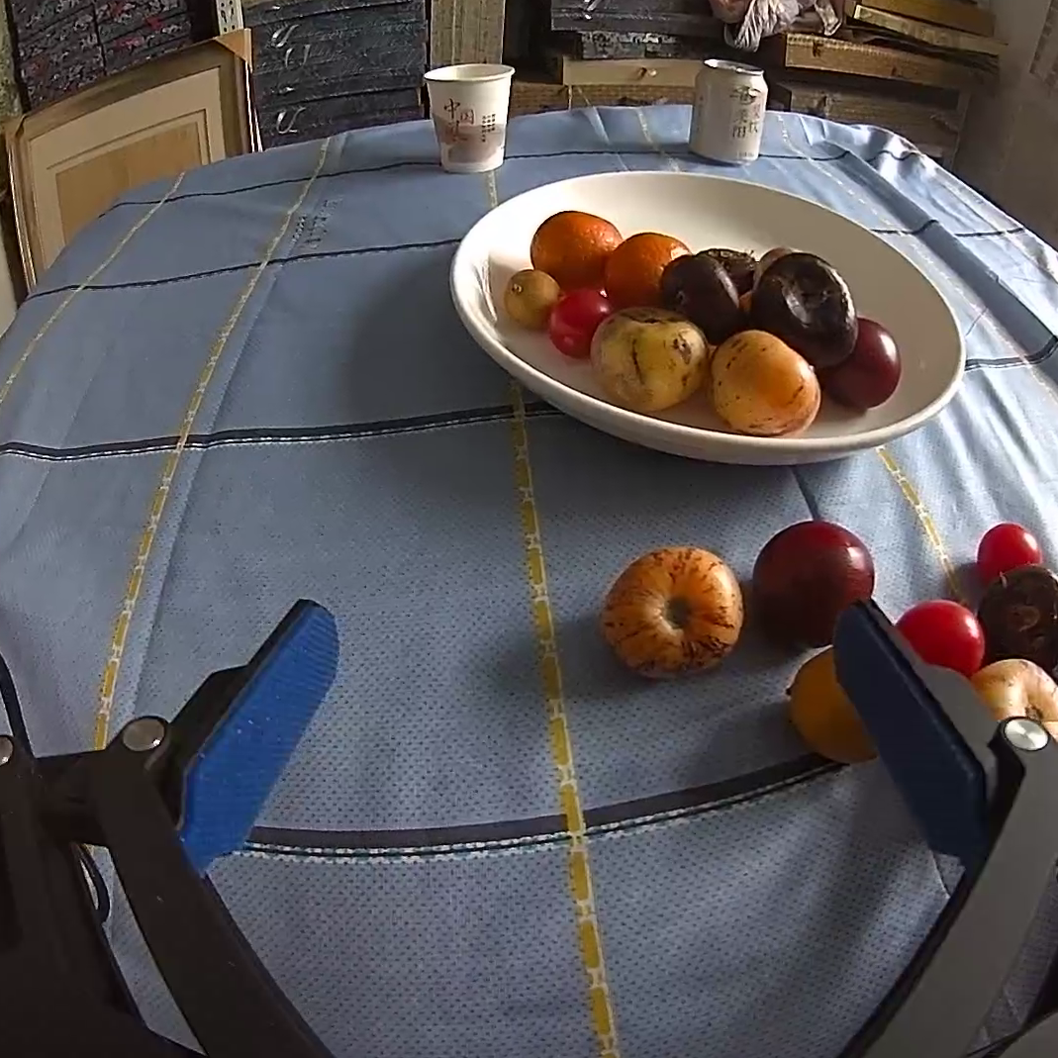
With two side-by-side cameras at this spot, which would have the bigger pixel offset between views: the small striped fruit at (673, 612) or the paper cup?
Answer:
The small striped fruit
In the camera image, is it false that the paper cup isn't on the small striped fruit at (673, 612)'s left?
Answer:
Yes
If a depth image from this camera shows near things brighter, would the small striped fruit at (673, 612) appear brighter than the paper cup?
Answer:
Yes
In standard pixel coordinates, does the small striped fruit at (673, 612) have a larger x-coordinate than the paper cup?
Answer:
Yes
